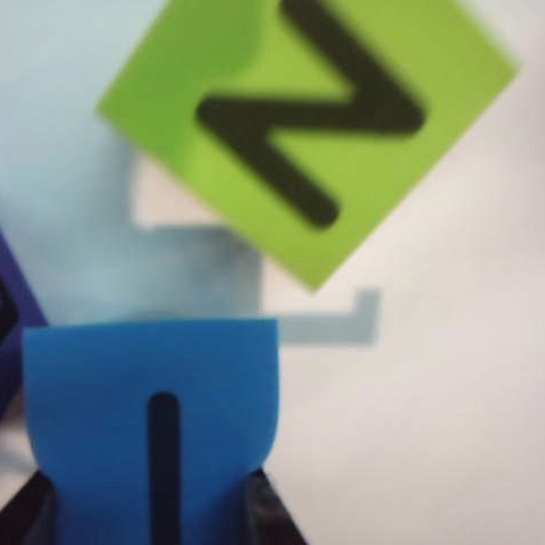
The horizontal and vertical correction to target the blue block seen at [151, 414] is 1 millimeter to the left and 7 millimeters up.
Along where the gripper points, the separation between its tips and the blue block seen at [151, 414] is 9 millimeters.
